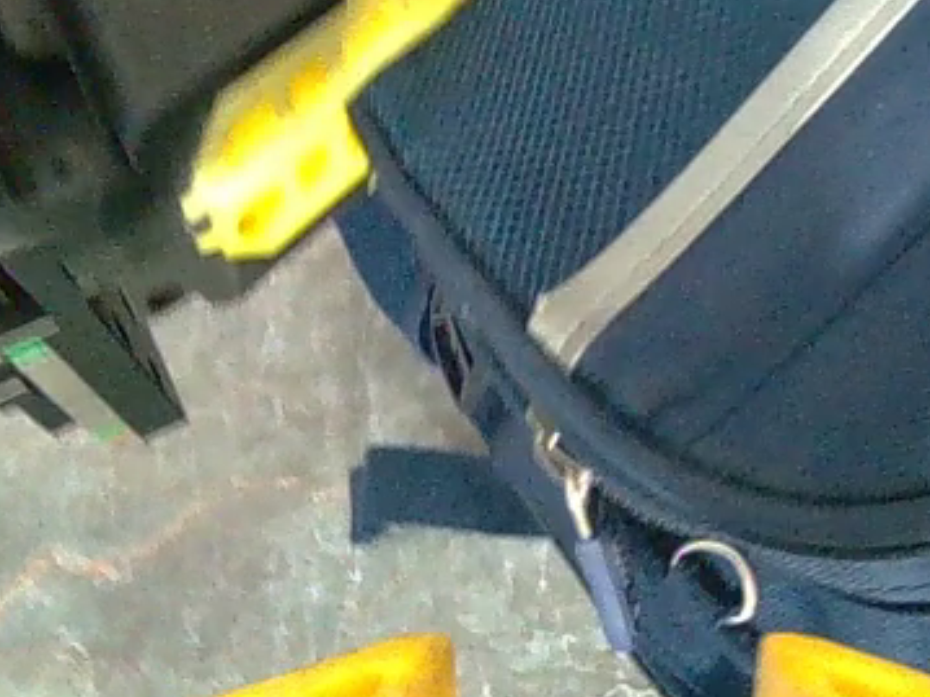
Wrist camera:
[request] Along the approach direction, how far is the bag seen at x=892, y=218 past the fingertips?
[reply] 1.8 inches
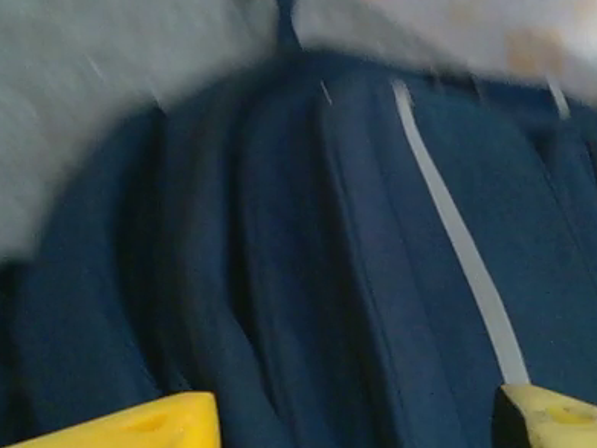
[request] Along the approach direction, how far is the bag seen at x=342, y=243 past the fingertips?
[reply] 4.8 inches
